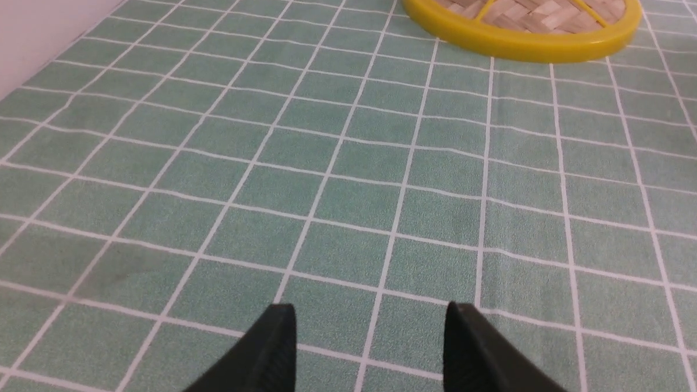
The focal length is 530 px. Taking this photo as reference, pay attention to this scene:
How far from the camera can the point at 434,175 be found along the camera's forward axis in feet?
1.09

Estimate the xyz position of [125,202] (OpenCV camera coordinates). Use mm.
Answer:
(-128, 4, 303)

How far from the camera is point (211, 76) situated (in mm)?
406

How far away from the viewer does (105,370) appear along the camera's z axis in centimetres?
22.8

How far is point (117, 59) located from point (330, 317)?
0.29 metres

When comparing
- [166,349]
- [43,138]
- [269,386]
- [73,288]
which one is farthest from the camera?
[43,138]

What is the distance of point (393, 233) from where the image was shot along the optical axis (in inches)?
11.63

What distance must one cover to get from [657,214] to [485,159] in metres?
0.11

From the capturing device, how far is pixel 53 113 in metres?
0.36

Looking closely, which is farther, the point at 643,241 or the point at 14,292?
the point at 643,241

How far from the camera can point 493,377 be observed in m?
0.08

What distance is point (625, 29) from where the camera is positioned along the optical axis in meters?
0.46

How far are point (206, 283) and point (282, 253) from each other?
0.04 m

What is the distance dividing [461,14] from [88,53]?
0.31 metres

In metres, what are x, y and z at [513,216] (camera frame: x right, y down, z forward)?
(0.097, 0.012, 0.310)

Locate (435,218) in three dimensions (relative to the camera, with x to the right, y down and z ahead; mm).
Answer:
(51, 13, 307)

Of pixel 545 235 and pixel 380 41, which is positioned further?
pixel 380 41

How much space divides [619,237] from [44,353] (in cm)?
30.0

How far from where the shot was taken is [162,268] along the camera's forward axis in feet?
0.89

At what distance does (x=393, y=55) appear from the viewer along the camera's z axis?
0.44 m

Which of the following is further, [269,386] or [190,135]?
[190,135]

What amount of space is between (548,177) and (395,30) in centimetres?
21.1

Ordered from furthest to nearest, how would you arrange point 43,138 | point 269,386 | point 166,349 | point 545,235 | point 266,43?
point 266,43
point 43,138
point 545,235
point 166,349
point 269,386
